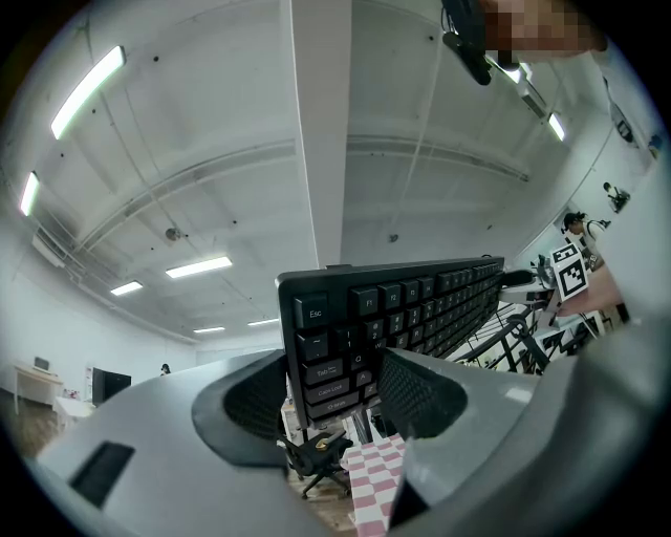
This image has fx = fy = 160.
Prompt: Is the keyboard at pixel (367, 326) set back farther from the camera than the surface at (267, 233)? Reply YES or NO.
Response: NO

